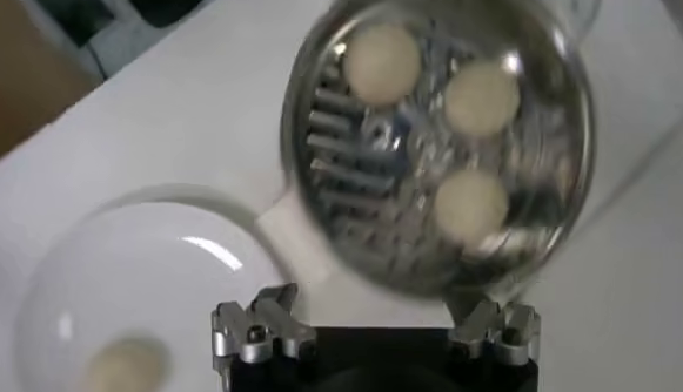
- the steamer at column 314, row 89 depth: 0.37 metres.
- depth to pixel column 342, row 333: 0.16 metres.
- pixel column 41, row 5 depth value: 0.94 metres.
